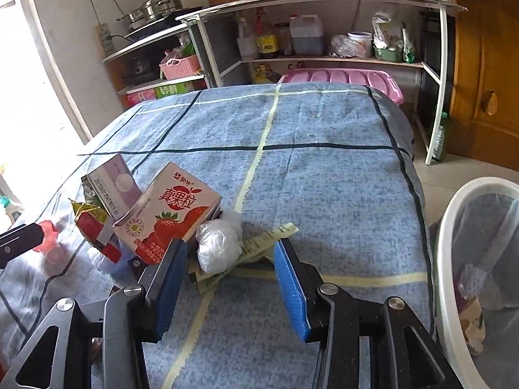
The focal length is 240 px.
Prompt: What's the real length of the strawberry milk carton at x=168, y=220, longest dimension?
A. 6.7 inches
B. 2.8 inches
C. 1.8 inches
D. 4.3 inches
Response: B. 2.8 inches

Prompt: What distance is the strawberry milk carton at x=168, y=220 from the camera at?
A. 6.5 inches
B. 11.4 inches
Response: A. 6.5 inches

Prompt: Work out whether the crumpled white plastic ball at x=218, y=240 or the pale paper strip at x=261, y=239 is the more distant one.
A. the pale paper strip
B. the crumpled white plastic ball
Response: A. the pale paper strip

